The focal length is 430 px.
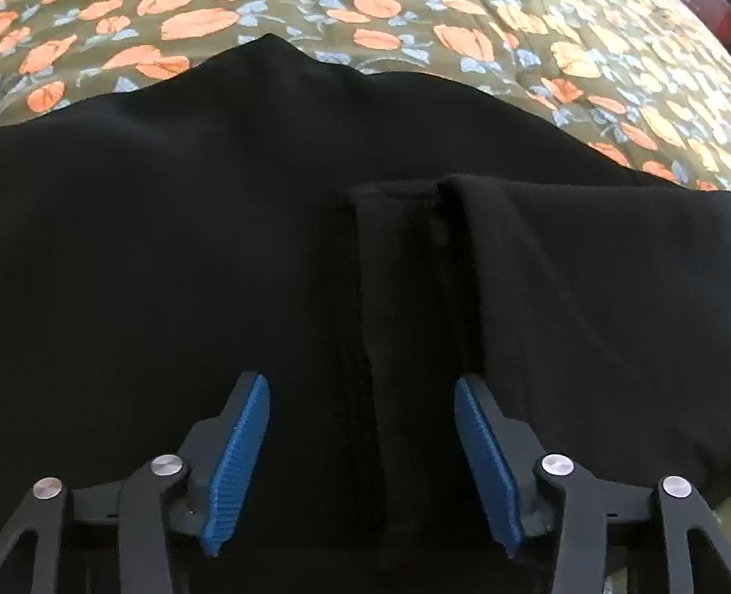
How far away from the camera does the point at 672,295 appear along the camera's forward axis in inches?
6.07

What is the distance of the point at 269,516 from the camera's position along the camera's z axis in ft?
0.366

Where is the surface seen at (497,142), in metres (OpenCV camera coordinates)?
(0.061, -0.071, 0.181)

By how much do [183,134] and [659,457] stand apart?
0.773 feet

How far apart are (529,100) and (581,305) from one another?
18.0cm

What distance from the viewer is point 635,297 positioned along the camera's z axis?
0.150 meters

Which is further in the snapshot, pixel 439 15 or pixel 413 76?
pixel 439 15

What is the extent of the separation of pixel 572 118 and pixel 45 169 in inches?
12.24

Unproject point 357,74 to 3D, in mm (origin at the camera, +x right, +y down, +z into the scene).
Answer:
(-4, -106, 185)

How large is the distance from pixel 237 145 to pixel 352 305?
8.5cm

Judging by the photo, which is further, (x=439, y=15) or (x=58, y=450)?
(x=439, y=15)

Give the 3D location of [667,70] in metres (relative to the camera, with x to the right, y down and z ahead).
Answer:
(0.370, -0.268, 0.365)

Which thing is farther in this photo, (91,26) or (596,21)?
(596,21)

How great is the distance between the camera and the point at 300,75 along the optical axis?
18.0 cm

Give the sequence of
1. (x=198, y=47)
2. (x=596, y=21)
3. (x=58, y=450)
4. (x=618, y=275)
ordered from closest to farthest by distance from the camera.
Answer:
1. (x=58, y=450)
2. (x=618, y=275)
3. (x=198, y=47)
4. (x=596, y=21)

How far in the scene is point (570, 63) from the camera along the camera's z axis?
0.309 metres

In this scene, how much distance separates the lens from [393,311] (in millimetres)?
139

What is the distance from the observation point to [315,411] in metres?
0.127

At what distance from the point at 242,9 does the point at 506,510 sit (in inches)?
13.36

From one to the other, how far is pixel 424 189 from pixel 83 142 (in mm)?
140

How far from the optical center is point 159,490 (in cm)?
6.9

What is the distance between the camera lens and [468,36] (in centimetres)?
29.0

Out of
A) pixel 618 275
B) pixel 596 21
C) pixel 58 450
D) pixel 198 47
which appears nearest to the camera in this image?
pixel 58 450
